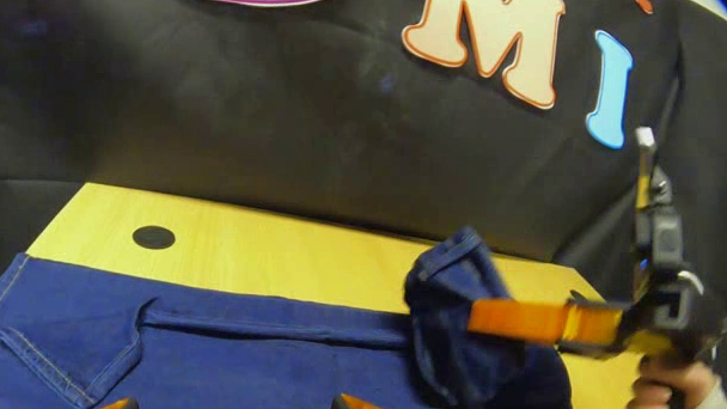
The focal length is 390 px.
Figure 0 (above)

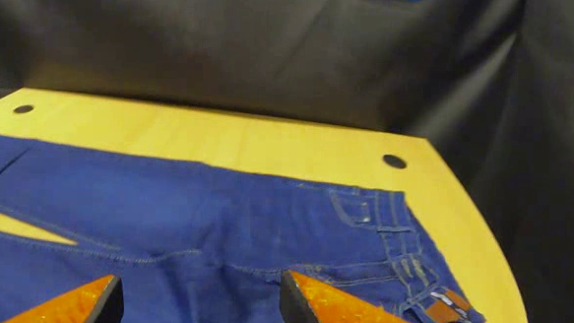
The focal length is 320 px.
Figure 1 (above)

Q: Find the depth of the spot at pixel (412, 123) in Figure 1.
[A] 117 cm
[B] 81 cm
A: [B] 81 cm
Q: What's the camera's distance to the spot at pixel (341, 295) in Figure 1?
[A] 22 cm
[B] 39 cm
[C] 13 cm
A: [C] 13 cm
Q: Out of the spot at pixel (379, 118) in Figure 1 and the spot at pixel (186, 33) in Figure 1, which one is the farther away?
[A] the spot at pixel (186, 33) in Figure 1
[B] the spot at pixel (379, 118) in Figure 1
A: [B] the spot at pixel (379, 118) in Figure 1
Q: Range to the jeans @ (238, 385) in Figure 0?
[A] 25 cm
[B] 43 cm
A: [A] 25 cm
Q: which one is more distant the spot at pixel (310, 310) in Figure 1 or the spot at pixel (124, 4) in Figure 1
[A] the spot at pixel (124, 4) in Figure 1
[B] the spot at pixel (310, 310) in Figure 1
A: [A] the spot at pixel (124, 4) in Figure 1
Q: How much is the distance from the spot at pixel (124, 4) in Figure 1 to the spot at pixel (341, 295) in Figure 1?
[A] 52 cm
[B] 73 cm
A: [B] 73 cm
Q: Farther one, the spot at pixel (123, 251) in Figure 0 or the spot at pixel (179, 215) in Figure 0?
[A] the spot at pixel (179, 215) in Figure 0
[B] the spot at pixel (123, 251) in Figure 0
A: [A] the spot at pixel (179, 215) in Figure 0
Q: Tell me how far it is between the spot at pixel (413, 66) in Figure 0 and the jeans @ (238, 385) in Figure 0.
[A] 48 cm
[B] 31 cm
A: [A] 48 cm
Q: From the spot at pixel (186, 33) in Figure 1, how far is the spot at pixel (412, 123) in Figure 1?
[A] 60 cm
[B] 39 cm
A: [A] 60 cm
